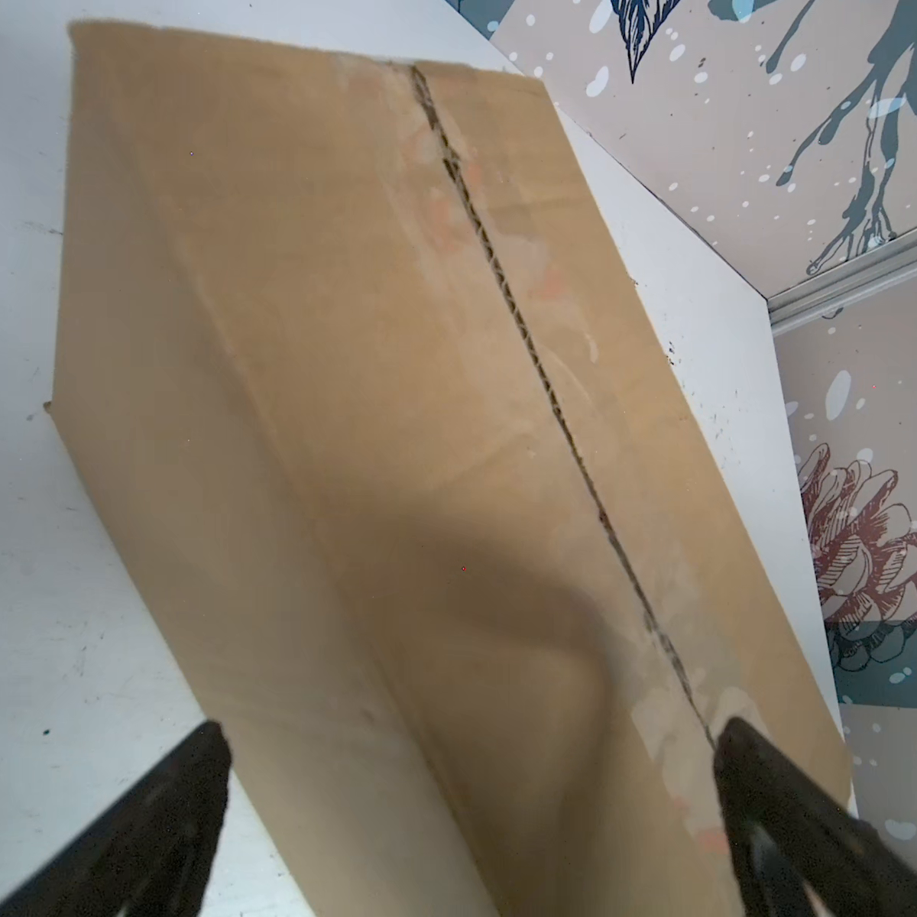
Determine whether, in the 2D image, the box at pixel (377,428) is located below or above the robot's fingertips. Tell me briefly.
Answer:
The box at pixel (377,428) appears above the robot's fingertips in the 2D image.
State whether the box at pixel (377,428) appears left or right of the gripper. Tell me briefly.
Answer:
Confirmed: left.
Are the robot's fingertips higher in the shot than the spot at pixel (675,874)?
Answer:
Yes.
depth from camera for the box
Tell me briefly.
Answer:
About 9.3 cm from the camera.
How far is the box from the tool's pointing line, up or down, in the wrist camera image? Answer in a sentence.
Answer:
The box is 4.9 cm up.
